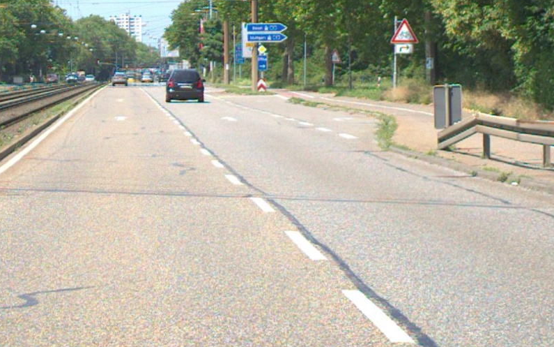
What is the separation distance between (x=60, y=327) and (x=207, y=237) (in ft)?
22.2

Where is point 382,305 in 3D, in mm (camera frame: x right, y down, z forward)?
(635, 793, 14562)

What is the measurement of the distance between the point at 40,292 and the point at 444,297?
2.56m

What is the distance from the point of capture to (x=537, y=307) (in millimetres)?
14704

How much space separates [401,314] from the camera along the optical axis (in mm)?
14103

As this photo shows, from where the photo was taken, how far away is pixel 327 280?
16.2 meters

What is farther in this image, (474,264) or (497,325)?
(474,264)

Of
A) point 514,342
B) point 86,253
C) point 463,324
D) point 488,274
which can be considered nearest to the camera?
point 514,342

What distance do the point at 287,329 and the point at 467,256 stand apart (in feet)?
17.1

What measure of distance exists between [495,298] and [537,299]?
10.7 inches

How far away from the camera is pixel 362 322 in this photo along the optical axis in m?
13.7

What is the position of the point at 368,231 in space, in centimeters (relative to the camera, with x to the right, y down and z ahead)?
(79, 50, 2089)

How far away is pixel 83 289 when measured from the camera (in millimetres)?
15347

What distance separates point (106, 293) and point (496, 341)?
327cm

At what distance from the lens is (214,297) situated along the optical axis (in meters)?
15.0

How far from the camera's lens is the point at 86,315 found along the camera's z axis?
45.4 ft

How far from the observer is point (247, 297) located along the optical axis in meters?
15.1

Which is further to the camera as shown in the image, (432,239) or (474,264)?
(432,239)

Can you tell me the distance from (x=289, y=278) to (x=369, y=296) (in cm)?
133

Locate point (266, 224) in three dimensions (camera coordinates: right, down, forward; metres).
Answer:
(-0.09, 0.45, 21.48)

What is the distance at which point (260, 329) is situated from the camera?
13331mm

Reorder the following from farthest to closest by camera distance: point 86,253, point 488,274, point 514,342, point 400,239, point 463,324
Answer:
1. point 400,239
2. point 86,253
3. point 488,274
4. point 463,324
5. point 514,342
